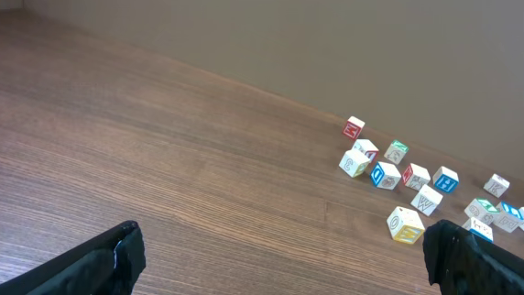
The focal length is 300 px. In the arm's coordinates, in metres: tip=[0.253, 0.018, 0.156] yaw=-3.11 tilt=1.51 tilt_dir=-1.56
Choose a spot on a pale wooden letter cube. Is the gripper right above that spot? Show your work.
Pale wooden letter cube: at (405, 225)
Spot straight below the gripper: below the picture
Gap right in the picture: about 0.200 m
Gap up in the picture: about 0.188 m
Picture right, in the arm's axes = (cos(yaw), sin(yaw)) = (cos(-3.11), sin(-3.11)) = (-1.000, -0.032)
Picture up, in the arm's axes = (-sin(yaw), cos(yaw)) = (0.032, -1.000)
Move = gap right * picture right + gap up * picture up = 0.200 * (-1.000, -0.032) + 0.188 * (0.032, -1.000) = (-0.194, -0.194) m
Goal = tip + move = (0.253, 0.018) + (-0.194, -0.194) = (0.059, -0.176) m
Length of the move = sqrt((-0.194)^2 + (-0.194)^2) = 0.274 m
Lined up (within 0.02 m)? 0.274 >= 0.02, so no
